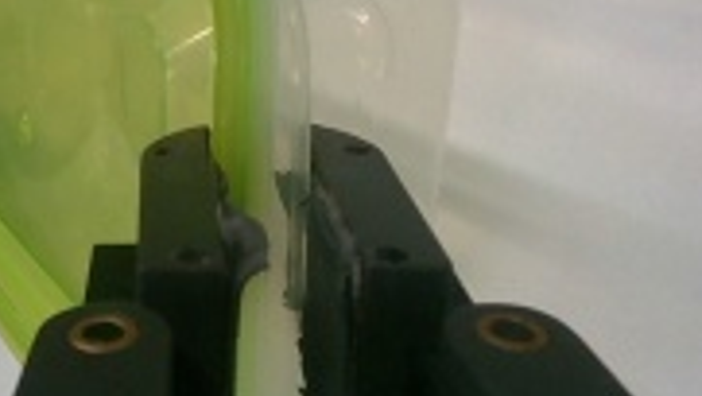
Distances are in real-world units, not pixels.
Q: The point at 60,5 is how far from the point at 572,126? No need to be exact. Use a full sentence.
A: The 3D distance between the point at 572,126 and the point at 60,5 comes to 4 inches.
Q: The point at 467,242 is how far from the point at 215,281? No need to be exact. Use a full sentence.
A: The 3D distance between the point at 215,281 and the point at 467,242 comes to 4 inches.
Q: The point at 653,75 is how far from the point at 378,331? No need to be exact. Use a full sentence.
A: The 3D distance between the point at 378,331 and the point at 653,75 comes to 4 inches.
Q: What's the camera's distance to the point at 467,242? No need to be exact. Use a full sentence.
A: The photo places the point at 467,242 at a depth of 7 inches.
Q: I'd like to know which is nearer the camera: the point at 378,331 or the point at 60,5. Use a full sentence.
A: Of the point at 378,331 and the point at 60,5, nearest the camera position is the point at 378,331.
Q: i need the depth for the point at 215,281
No need to be exact. Use a full sentence.
A: The camera is separated from the point at 215,281 by 3 inches.
